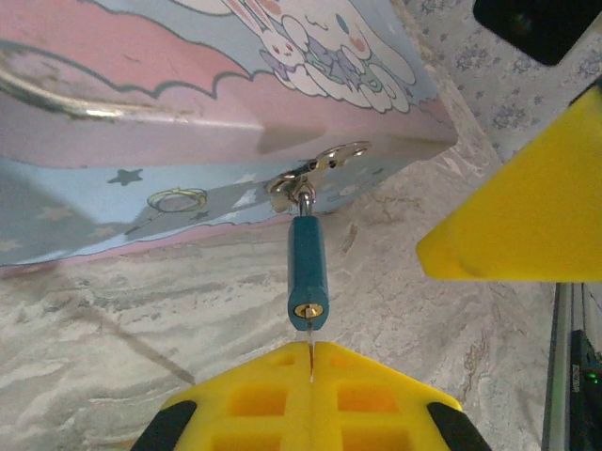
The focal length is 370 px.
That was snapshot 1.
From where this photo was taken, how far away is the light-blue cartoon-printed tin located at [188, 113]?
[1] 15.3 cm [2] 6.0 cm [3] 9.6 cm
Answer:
2
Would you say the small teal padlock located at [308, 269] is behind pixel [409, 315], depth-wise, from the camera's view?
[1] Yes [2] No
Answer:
2
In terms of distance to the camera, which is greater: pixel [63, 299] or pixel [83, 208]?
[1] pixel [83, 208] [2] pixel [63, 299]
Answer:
2
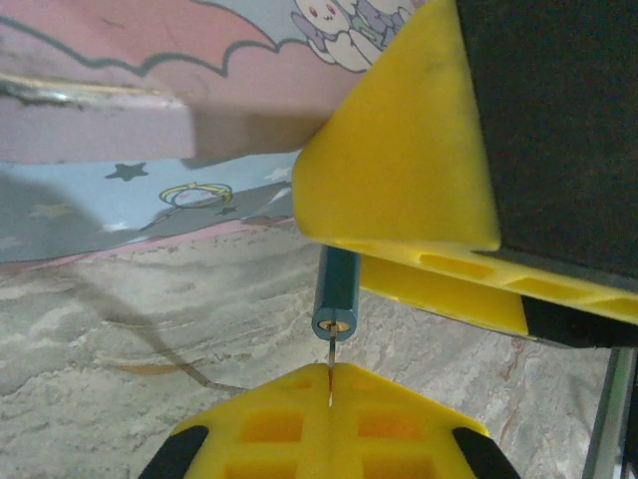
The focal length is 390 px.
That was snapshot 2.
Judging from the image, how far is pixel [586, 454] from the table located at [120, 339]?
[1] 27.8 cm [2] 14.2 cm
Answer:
1
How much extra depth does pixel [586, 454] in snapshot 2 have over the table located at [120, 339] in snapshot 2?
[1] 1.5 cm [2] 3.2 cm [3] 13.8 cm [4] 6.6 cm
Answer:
3
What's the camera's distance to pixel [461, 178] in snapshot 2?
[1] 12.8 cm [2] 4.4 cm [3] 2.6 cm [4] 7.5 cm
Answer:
2
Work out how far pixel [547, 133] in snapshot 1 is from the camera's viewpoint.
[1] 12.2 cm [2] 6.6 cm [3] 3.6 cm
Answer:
2
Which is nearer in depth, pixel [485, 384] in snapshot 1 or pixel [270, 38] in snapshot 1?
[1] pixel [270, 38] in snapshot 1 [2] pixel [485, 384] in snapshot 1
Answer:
1
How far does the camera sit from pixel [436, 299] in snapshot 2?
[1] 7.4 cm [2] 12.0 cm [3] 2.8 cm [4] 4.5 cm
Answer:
2
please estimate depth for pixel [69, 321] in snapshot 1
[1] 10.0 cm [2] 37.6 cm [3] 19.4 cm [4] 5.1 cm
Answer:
1
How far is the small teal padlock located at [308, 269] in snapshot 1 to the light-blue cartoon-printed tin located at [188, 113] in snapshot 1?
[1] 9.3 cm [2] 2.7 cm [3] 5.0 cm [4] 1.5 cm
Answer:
3
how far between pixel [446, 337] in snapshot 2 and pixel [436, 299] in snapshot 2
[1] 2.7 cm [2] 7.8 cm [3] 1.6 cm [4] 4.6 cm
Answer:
2
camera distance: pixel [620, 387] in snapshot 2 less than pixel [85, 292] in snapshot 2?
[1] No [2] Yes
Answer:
1
